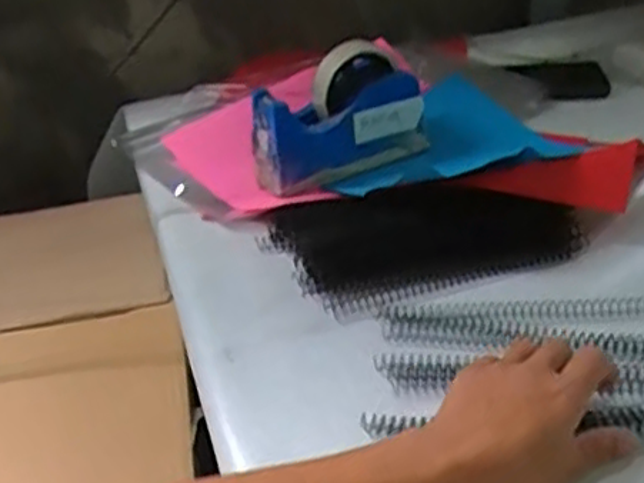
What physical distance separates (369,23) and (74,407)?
2.137 ft

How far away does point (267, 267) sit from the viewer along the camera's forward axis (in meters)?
0.64

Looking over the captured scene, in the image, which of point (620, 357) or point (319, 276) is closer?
point (620, 357)

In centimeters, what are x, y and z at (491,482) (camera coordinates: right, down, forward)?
(8.5, 12.1, 40.3)

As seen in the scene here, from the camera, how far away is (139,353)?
2.395 feet

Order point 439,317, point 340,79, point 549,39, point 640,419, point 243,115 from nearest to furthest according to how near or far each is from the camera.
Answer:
point 640,419 < point 439,317 < point 340,79 < point 243,115 < point 549,39

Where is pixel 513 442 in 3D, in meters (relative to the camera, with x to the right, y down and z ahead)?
(0.099, 0.103, 0.413)

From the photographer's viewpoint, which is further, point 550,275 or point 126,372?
point 126,372

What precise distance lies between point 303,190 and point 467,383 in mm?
322

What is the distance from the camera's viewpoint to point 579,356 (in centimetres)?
45.2

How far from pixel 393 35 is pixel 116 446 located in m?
0.68

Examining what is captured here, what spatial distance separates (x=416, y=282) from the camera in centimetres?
59.6

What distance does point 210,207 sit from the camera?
27.93 inches

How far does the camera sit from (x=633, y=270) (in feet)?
1.96

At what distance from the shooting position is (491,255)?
609 millimetres

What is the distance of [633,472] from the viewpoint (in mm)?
446

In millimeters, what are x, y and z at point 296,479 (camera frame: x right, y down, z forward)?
(-12, 114, 389)

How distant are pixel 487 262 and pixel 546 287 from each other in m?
0.05

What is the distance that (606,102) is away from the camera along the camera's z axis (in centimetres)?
84.9

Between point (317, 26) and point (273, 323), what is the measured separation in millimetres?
616

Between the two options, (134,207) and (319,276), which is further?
(134,207)

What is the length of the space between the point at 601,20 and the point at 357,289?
60.0 cm

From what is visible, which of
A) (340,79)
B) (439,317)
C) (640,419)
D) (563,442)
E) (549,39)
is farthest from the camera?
(549,39)
